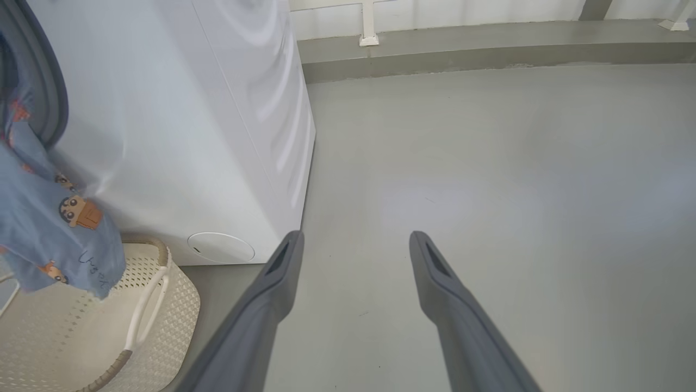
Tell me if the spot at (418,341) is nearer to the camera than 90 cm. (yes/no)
yes
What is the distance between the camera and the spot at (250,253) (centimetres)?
around 43.5 cm
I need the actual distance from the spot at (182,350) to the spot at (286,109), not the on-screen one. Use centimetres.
around 41.4 cm
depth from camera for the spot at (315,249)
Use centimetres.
around 49.0 cm
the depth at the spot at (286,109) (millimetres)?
around 469 mm
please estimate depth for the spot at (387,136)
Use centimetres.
around 69.9 cm
